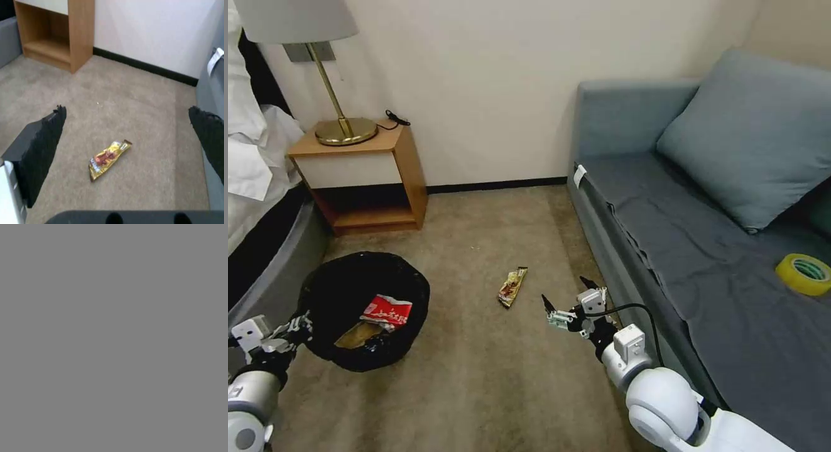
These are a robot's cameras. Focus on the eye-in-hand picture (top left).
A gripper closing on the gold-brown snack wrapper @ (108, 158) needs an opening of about 0.065 metres.
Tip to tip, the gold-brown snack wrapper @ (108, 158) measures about 0.192 metres.
